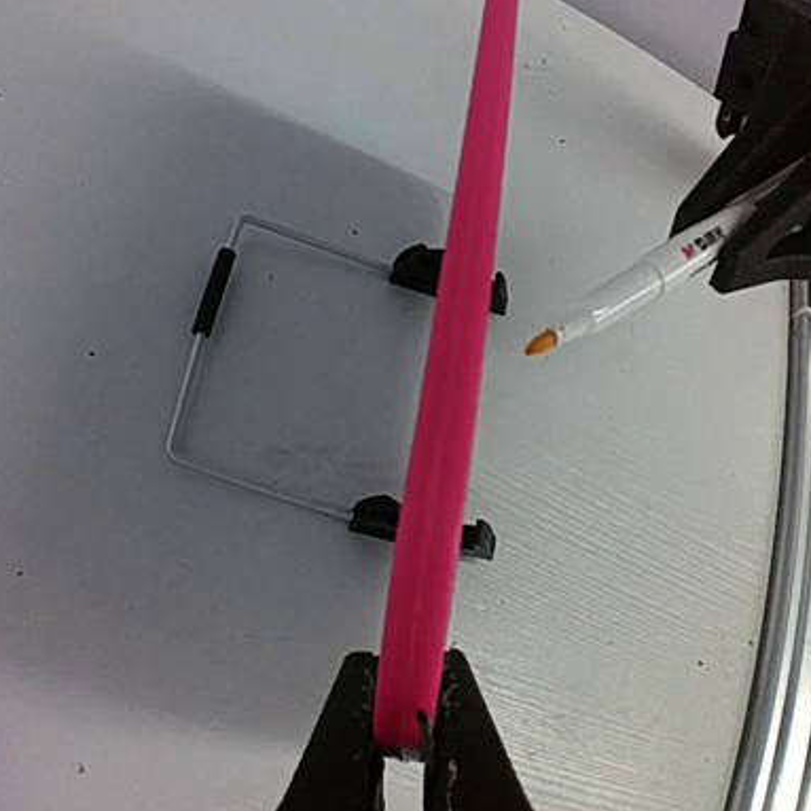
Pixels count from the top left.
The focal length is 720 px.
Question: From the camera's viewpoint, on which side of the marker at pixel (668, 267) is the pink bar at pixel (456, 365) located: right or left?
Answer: left

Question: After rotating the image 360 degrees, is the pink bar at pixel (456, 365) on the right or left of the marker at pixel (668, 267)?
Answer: left

